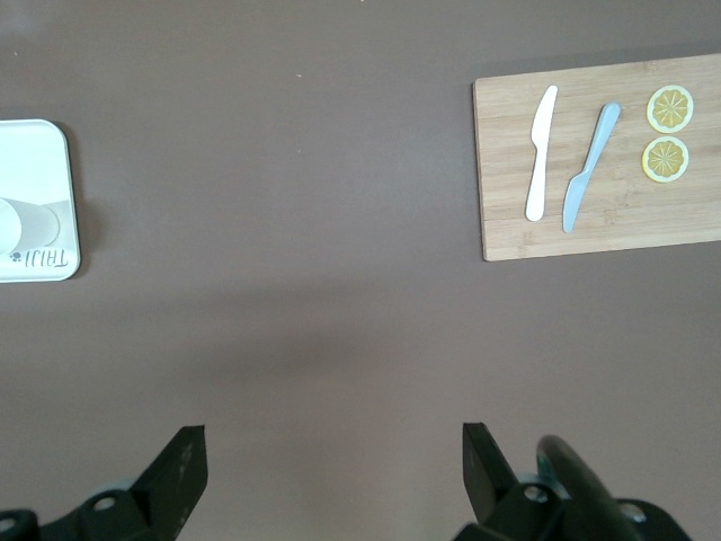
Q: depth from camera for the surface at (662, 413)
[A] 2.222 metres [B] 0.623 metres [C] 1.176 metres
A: B
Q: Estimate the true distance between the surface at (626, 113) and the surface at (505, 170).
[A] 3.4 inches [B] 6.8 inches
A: B
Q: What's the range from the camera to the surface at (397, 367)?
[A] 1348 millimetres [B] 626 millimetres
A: B
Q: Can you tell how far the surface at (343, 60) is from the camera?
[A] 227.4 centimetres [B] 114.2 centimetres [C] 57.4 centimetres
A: C
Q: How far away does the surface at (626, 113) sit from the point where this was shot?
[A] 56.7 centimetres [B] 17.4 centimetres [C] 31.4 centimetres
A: A
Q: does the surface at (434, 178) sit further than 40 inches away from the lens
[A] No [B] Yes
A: A
